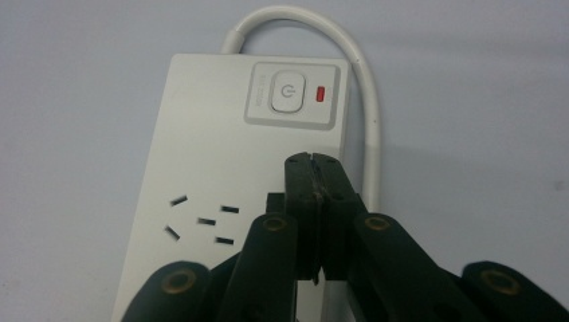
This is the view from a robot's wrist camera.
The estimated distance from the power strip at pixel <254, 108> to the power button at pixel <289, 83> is 2 cm.
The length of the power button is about 2 cm.
